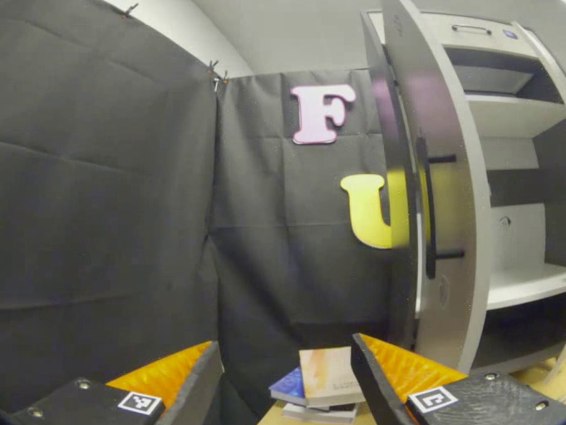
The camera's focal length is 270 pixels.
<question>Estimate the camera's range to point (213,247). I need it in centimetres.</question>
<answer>105.9 cm</answer>
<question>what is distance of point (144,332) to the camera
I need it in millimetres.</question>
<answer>668 mm</answer>
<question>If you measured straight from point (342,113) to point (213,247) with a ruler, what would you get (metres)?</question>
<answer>0.861 m</answer>
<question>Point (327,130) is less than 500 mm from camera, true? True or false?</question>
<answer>False</answer>
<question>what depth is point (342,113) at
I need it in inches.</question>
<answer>42.5 in</answer>
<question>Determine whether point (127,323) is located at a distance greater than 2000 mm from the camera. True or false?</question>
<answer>False</answer>
